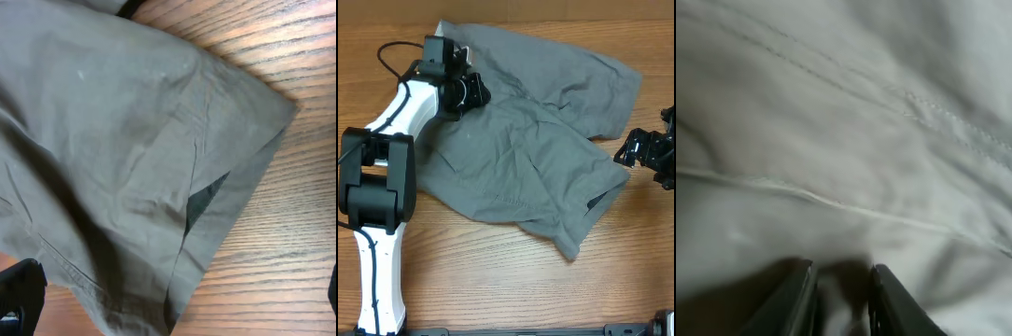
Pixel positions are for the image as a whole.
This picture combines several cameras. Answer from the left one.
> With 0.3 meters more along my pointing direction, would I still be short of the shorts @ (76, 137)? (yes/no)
No
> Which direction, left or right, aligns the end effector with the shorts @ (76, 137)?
Left
